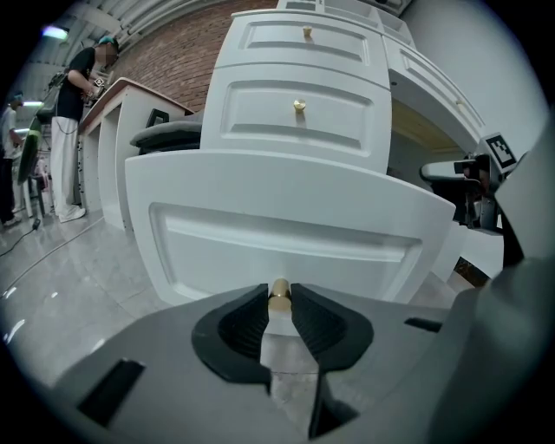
The distance from the camera to point x=238, y=146 is 22 centimeters.
Relative to the camera, point x=293, y=134 sits at a depth of 21 centimeters.
Relative to the camera, point x=321, y=105 sits at a depth of 18 centimeters.
The range from the camera to point x=316, y=127 is 20 centimeters.
